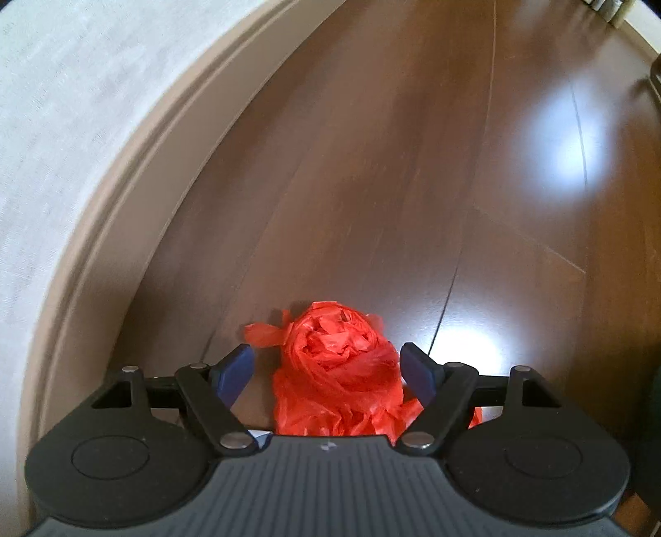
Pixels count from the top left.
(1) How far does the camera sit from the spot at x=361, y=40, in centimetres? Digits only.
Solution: 23.8
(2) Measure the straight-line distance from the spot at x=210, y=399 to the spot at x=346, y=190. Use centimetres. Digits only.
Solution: 15.3
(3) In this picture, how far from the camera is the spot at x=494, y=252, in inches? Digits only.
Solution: 7.6
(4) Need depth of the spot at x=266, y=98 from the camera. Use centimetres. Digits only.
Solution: 21.0
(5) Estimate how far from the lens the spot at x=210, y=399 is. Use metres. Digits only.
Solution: 0.074
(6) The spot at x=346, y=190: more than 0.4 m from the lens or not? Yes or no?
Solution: no
